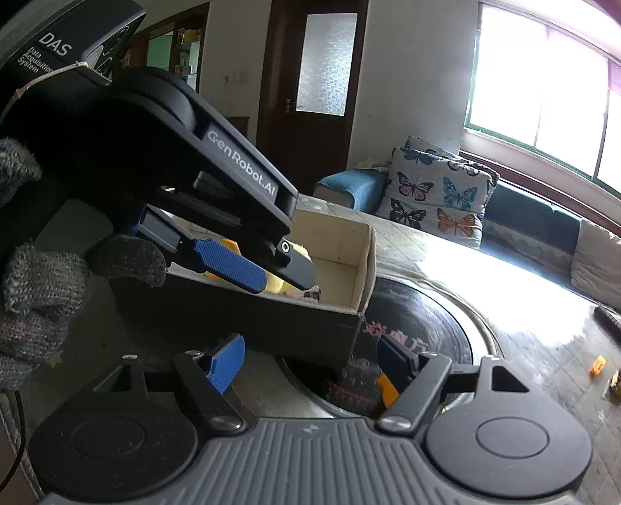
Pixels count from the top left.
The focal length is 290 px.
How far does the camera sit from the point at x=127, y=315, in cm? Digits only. 26.0
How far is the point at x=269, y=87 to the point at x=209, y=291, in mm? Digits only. 2313
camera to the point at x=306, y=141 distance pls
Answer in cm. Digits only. 218.6
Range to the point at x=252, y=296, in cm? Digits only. 21.4
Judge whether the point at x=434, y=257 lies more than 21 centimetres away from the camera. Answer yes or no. Yes
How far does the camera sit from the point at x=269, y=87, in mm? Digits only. 1991
